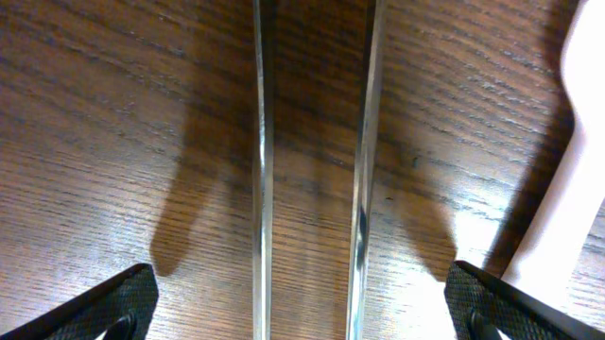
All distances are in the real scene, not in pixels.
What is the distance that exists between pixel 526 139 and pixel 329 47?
0.187 feet

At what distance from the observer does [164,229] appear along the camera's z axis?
94 millimetres

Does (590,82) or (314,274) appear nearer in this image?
(590,82)

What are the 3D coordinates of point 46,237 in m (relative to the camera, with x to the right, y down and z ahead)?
(-0.081, 0.021, 0.096)

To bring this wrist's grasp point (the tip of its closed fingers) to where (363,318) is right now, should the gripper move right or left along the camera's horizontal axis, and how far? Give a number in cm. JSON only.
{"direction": "right", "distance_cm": 2.2}

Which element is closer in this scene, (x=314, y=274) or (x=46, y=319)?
(x=46, y=319)

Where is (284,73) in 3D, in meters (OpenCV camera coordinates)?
(-0.005, -0.024, 0.074)

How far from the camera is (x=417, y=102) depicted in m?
0.077

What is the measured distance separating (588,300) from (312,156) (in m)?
0.108

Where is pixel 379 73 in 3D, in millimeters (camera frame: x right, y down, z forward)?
(18, -24, 74)

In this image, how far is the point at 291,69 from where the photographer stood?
0.074 m

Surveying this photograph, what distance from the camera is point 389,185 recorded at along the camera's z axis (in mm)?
86

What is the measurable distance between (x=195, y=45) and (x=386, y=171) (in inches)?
2.29

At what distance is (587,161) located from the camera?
7.7cm

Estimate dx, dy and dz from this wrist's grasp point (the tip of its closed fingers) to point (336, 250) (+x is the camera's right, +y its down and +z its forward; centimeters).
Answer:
(1.1, -0.9, 0.0)

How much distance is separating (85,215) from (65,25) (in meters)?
0.053

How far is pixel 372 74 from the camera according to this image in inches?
2.91

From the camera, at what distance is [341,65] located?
7.3 centimetres

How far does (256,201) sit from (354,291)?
0.046m

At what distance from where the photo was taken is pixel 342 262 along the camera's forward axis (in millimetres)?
98

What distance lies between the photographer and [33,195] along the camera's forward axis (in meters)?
0.090

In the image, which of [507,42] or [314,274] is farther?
[314,274]

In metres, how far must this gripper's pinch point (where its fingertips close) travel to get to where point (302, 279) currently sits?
0.006

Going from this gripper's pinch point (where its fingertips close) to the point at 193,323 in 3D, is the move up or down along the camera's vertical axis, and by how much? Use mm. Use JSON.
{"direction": "down", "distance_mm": 22}

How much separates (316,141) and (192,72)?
35 mm
